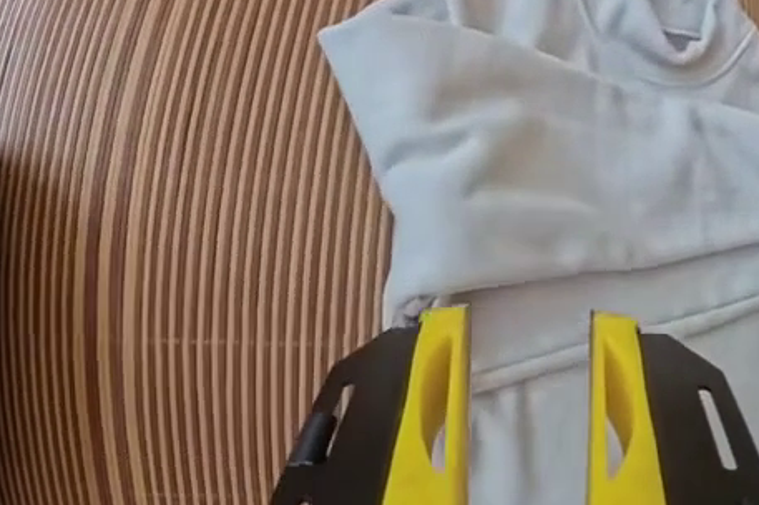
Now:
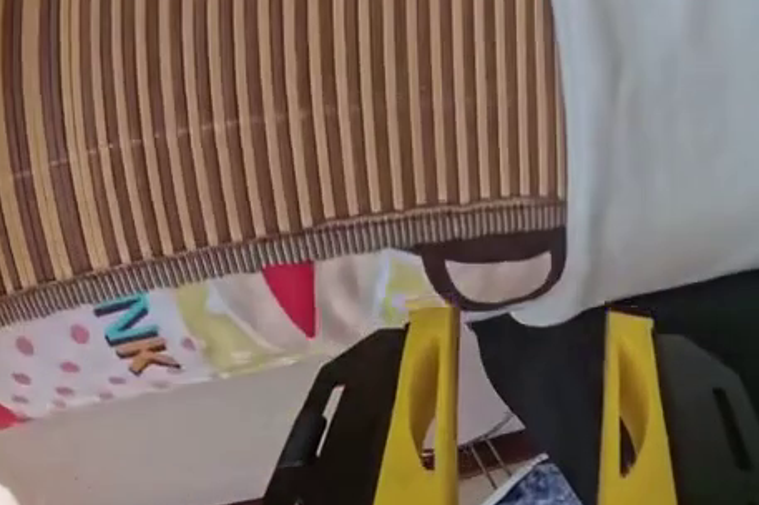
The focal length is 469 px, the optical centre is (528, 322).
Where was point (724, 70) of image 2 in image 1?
out of view
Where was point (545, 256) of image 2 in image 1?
out of view
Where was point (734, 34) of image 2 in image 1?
out of view
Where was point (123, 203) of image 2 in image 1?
out of view
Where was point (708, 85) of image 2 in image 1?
out of view
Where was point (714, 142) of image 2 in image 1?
out of view
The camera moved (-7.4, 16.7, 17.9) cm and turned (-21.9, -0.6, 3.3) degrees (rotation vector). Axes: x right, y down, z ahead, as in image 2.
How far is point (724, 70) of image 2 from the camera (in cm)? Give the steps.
In image 1: out of view, so can't triangulate
Depth by eye ~ 22.1 cm
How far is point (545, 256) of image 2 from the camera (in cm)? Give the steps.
In image 1: out of view, so can't triangulate
Depth by eye ~ 23.0 cm
